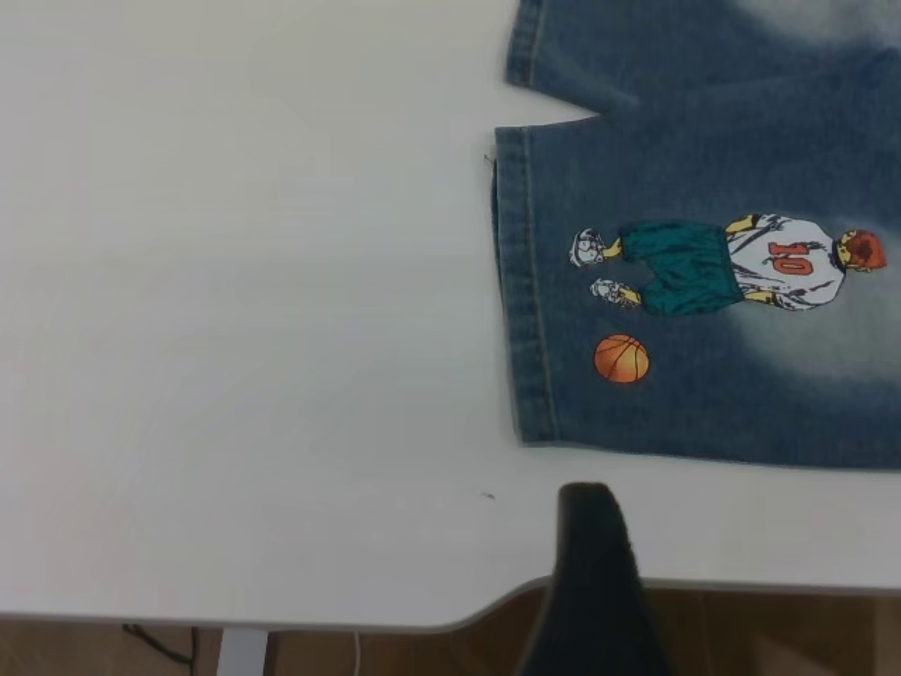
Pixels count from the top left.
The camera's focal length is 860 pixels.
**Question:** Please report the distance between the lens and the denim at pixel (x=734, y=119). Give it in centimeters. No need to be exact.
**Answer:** about 48 cm

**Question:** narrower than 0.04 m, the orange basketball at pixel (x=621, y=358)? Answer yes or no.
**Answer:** yes

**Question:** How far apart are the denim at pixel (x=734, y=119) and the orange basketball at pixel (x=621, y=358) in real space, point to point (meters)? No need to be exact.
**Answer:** about 0.16 m

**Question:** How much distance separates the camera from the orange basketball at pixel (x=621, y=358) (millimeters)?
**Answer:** about 435 mm

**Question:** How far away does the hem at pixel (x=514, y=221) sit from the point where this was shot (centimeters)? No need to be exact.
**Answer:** about 48 cm

